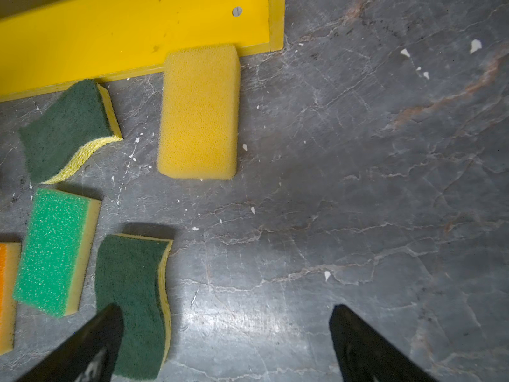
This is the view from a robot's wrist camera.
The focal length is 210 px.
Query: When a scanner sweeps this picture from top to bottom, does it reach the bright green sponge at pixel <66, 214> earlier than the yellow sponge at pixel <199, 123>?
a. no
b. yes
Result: a
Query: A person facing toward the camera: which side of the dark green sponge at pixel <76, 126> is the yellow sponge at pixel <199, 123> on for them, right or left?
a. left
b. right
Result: a
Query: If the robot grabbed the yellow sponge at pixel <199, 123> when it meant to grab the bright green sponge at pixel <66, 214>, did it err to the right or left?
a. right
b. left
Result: a
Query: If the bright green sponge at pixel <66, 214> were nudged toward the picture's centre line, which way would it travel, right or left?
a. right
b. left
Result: a
